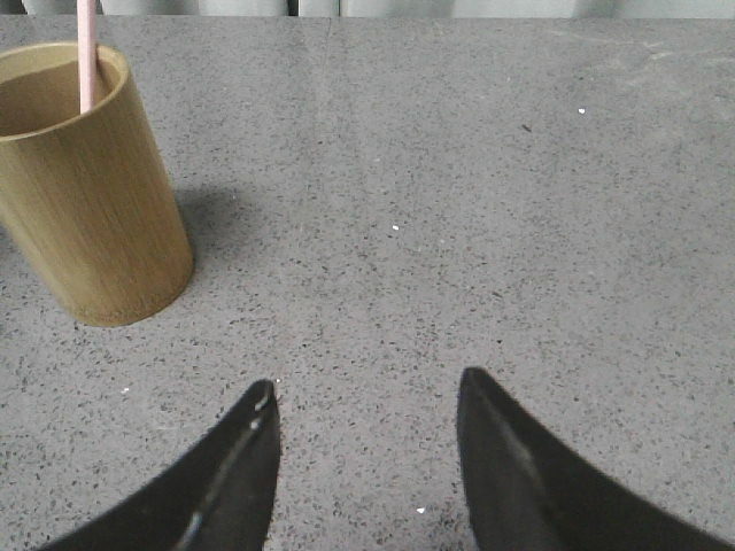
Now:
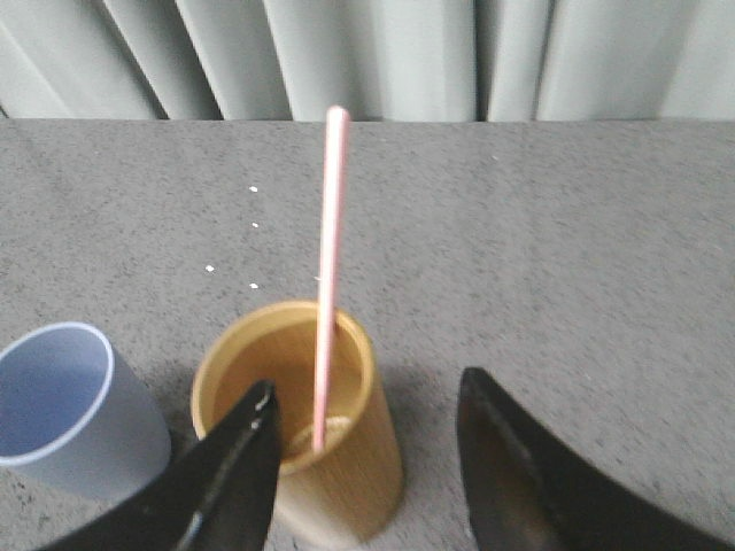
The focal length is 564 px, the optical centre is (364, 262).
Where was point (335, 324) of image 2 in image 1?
[97, 58]
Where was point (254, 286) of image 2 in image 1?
hidden
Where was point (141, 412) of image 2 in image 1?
out of view
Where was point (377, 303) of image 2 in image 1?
[178, 145]
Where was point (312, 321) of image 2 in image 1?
[74, 62]
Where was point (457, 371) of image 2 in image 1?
[252, 189]
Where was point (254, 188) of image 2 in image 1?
hidden
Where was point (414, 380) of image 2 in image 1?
[210, 198]
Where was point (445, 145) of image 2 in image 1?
[255, 32]
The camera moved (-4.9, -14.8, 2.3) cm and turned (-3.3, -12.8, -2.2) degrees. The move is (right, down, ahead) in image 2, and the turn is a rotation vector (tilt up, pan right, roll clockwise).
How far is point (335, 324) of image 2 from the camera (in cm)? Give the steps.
Match in image 1: (97, 58)
Lens distortion: small
Without the rotation = (97, 58) rotated by (3.3, 12.8, 2.2) degrees = (243, 30)
Disparity in y = 30 − 324 = -294 px
Pixels from centre = 30 − 262 = -232 px
Depth = (focal length × move down − pixels from centre × move ahead) ÷ disparity = (564 × (-14.8) − (-232) × 2.3) ÷ (-294) = (-8347.2 − (-533.6)) ÷ (-294) = -7813.6 ÷ (-294) = 26.6 cm
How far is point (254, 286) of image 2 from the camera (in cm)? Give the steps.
Match in image 1: hidden, so can't triangulate
Estimated depth ≈ 45.2 cm
